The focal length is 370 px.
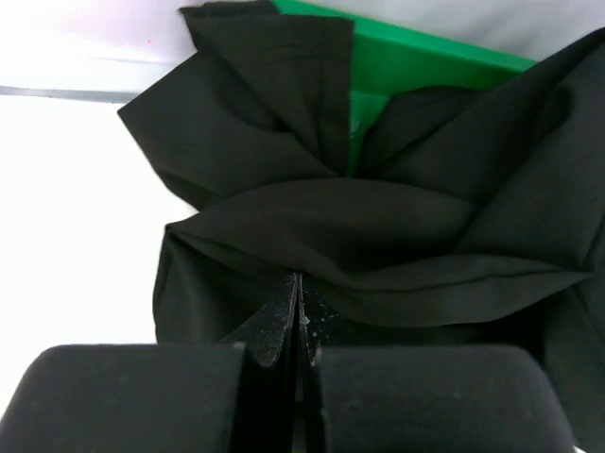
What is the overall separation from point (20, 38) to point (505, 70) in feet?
0.949

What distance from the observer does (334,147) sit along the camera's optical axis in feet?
0.644

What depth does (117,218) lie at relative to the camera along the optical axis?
218mm

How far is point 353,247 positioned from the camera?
16.1cm

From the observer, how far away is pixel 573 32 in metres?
0.236

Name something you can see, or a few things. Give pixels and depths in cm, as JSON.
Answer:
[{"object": "bin", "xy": [416, 57], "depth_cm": 23.0}, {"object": "black garment", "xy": [378, 227], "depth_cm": 16.2}]

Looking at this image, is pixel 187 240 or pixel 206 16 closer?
pixel 187 240

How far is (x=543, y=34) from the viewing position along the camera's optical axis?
0.772ft

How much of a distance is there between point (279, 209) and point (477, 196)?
9.8cm

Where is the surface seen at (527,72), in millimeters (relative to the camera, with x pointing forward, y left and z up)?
(189, -117, 81)

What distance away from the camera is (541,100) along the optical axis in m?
0.180

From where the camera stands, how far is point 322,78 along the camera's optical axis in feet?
0.612

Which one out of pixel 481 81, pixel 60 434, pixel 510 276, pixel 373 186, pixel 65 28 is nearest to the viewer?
pixel 60 434

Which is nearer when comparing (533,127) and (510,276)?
(510,276)

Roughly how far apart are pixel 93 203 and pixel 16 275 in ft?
0.179

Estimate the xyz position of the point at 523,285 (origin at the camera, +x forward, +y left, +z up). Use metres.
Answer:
(0.145, -0.088, -0.023)

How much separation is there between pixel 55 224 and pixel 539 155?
0.250m

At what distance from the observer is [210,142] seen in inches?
7.10
